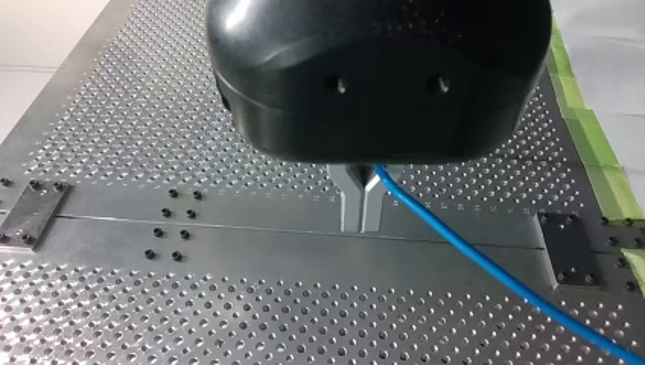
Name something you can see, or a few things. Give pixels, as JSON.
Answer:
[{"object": "blue cable", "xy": [489, 263]}]

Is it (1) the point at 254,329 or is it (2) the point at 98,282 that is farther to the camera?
(2) the point at 98,282

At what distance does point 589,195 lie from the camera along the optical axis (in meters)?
0.591

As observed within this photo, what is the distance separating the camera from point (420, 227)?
21.67 inches

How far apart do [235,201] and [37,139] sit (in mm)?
301

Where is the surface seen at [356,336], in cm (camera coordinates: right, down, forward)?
(2.9, 13.9, 46.0)

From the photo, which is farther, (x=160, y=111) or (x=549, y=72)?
(x=549, y=72)

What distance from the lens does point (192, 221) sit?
0.549m

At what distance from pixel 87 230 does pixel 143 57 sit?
1.163ft

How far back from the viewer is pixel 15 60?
2.543ft

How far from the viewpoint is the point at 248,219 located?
1.812 feet

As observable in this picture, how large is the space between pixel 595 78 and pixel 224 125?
0.603 meters

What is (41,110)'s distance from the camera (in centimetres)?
67.3

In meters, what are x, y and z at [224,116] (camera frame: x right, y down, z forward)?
(-0.151, -0.118, 0.675)

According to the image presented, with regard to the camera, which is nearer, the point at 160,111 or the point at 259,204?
the point at 259,204

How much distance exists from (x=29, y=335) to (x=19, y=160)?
0.265 m

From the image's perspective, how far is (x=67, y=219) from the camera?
0.546 meters

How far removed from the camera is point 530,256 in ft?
1.734
